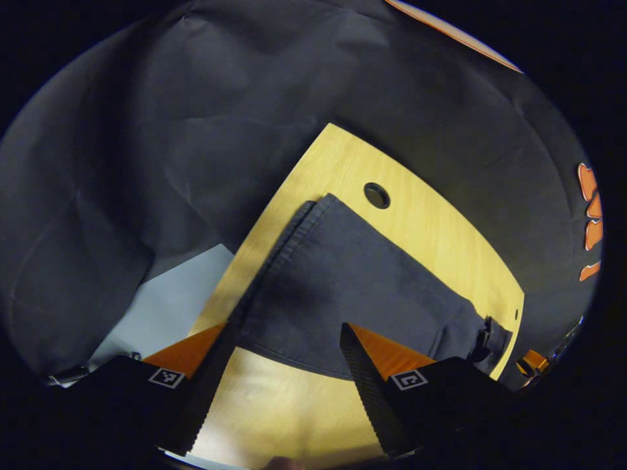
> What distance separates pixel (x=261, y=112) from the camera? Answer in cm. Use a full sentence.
Measured from the camera, pixel (x=261, y=112) is 37.4 cm away.
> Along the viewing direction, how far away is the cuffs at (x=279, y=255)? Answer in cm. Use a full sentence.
The range from the camera to the cuffs at (x=279, y=255) is 22.4 cm.
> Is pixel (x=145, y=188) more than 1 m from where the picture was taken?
no
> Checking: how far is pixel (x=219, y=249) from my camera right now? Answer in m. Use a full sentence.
From the lens, pixel (x=219, y=249) is about 0.971 m away.
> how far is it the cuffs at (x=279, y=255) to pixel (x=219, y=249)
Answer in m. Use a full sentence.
From the cuffs at (x=279, y=255) to pixel (x=219, y=249) it is 0.867 m.
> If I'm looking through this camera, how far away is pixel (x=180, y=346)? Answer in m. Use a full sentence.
Measured from the camera, pixel (x=180, y=346) is 0.086 m away.
